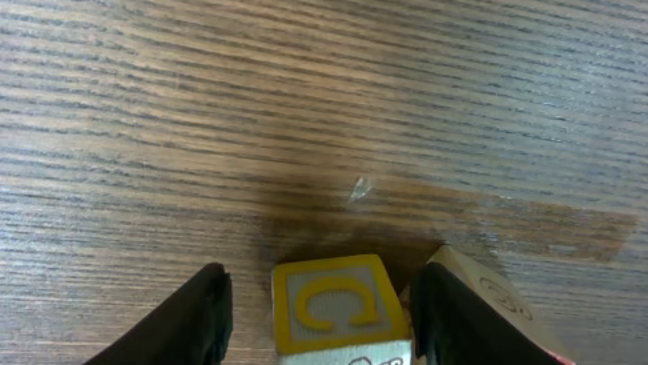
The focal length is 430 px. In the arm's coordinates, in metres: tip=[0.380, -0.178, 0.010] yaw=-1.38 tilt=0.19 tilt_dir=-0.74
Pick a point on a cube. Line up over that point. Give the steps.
Cube: pixel (341, 320)
Spot straight below the gripper: (314, 234)
Error right in the image: about 0.002 m
Error up in the image: about -0.009 m
Image right, in the arm's axes = (cos(yaw), sin(yaw)) = (cos(-1.38), sin(-1.38)) = (0.190, -0.982)
Image up, in the arm's axes = (-sin(yaw), cos(yaw)) = (0.982, 0.190)
Move = error right * image right + error up * image up = 0.002 * (0.190, -0.982) + (-0.009) * (0.982, 0.190) = (-0.008, -0.004) m
New position = tip + move = (0.380, -0.178) + (-0.008, -0.004) = (0.372, -0.182) m
Length of the move = sqrt((-0.008)^2 + (-0.004)^2) = 0.009 m
Lined up before moving (within 0.02 m)? 0.009 < 0.02, so yes
